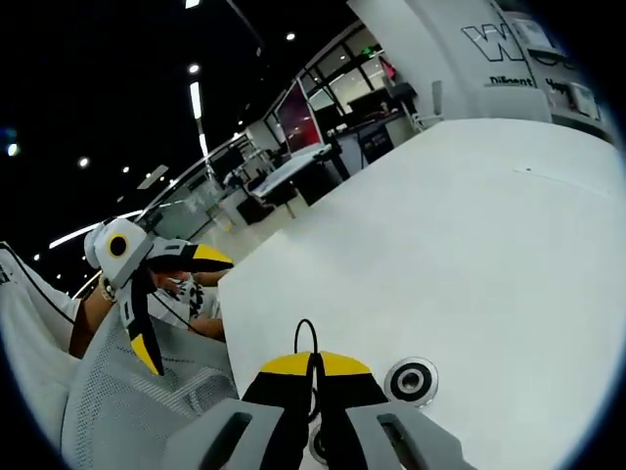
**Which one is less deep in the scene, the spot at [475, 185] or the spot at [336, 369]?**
the spot at [336, 369]

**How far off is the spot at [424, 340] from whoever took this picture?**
0.5 ft

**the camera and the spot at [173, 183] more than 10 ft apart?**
yes

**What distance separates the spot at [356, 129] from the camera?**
5.7 ft

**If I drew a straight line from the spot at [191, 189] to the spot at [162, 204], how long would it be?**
2.5 ft

